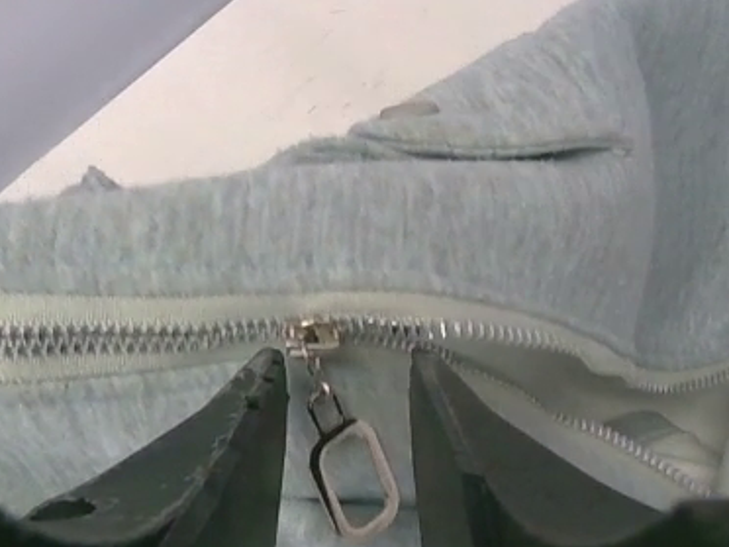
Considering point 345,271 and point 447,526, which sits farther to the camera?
point 345,271

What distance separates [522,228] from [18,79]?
612 mm

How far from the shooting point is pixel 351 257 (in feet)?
0.454

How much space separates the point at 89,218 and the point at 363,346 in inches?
2.16

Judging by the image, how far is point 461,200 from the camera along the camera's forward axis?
0.134 metres

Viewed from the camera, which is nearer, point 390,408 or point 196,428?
point 196,428

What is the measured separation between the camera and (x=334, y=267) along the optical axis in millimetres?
137

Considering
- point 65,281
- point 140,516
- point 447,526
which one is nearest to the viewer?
point 140,516

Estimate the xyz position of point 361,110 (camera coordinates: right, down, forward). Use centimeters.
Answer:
(-0.2, -11.1, 52.3)

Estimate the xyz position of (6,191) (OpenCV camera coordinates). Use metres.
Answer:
(-0.287, -0.066, 0.606)

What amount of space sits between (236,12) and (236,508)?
0.607m

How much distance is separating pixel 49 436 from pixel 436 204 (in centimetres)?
8.4

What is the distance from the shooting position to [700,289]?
27.1cm

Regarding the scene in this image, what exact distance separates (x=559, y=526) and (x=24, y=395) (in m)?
0.106

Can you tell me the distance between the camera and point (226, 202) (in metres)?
0.135

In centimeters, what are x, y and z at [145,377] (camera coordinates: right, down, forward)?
(-4.1, 1.9, 14.1)

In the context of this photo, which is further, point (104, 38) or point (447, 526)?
point (104, 38)

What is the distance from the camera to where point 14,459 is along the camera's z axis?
0.145m

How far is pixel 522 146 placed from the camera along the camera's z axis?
14.8 centimetres

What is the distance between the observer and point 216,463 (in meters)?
0.088

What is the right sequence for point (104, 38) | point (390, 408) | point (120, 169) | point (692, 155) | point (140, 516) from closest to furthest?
point (140, 516) < point (390, 408) < point (692, 155) < point (120, 169) < point (104, 38)

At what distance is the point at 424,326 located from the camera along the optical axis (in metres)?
0.145
